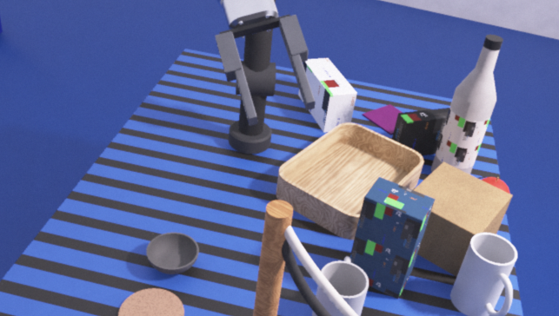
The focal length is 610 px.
viewer distance to the mug at pixel (345, 286) (millimeters): 917
relative depth the coaster at pixel (151, 315) wrt the surface at (298, 275) (millimeters): 191
the surface at (207, 181) camera range (millimeters): 1145
distance from camera to the tile at pixel (383, 117) (millimeters): 1391
